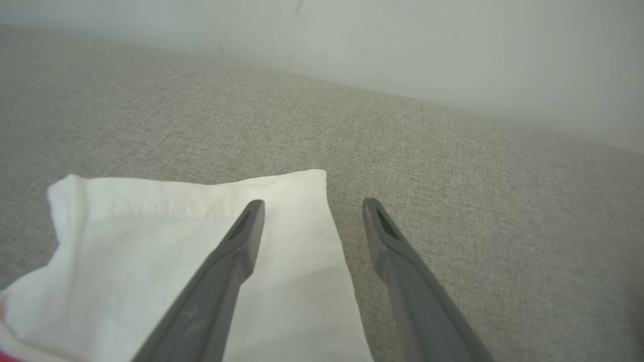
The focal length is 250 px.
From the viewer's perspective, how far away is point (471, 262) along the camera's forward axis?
0.11 metres

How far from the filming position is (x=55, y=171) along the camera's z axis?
0.434 ft

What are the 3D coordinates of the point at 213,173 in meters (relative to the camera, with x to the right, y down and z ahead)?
(-0.060, -0.014, 0.137)

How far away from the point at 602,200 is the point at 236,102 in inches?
9.48

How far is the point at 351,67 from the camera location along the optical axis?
1.082 ft

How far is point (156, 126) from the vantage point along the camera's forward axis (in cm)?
15.6

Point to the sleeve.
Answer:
(151, 242)

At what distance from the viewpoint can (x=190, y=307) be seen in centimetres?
6.3

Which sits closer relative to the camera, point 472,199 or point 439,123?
point 472,199

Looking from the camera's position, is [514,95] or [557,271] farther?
[514,95]

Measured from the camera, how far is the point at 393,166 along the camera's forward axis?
145mm

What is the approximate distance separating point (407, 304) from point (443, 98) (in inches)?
13.21

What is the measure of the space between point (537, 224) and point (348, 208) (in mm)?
98

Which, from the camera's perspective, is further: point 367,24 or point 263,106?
point 367,24

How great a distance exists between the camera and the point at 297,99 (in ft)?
0.60

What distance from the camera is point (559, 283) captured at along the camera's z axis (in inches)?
4.23

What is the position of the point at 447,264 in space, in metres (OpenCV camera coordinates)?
(0.056, 0.029, 0.111)

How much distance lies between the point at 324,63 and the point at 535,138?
0.862ft
